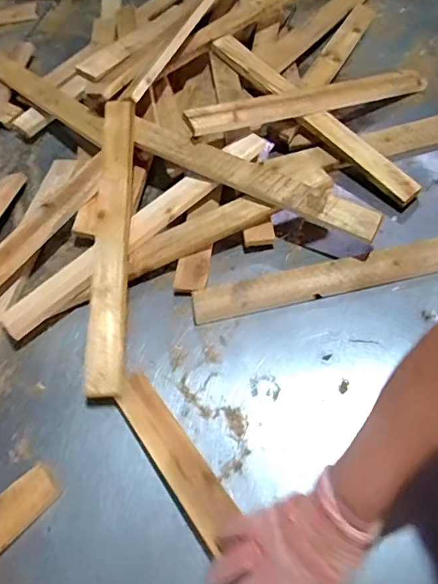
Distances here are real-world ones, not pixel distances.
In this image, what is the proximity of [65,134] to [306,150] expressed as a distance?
0.511m

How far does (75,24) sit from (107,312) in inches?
36.83

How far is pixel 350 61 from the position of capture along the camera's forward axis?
40.58 inches

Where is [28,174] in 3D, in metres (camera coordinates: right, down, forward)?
(-0.369, -0.229, 0.945)

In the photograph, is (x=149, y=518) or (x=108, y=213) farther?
(x=108, y=213)

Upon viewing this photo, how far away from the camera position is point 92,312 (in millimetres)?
713

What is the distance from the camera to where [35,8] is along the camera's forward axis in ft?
4.338

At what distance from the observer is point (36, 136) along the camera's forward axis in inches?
39.56

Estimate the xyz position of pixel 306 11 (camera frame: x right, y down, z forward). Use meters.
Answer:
(0.236, -0.762, 1.240)

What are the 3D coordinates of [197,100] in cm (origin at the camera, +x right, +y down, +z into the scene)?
(-4.5, -40.4, 98.9)

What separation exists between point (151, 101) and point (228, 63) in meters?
0.177

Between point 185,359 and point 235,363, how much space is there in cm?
7.5

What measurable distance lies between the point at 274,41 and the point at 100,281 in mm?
729

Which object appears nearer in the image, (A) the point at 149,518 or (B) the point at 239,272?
(A) the point at 149,518

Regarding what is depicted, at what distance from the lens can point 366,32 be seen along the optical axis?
1.091 metres

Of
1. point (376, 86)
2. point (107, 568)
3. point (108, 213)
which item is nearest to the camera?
point (107, 568)

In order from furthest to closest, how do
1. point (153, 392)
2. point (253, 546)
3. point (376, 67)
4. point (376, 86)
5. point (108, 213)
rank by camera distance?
point (376, 67) → point (376, 86) → point (108, 213) → point (153, 392) → point (253, 546)

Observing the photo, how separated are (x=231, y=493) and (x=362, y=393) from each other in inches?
8.37

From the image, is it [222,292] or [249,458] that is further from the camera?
[222,292]

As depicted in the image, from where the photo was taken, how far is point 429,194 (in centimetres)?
80.5

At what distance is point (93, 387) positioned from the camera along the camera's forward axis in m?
0.661

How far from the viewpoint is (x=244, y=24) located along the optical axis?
1031 millimetres

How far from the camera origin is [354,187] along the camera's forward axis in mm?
827
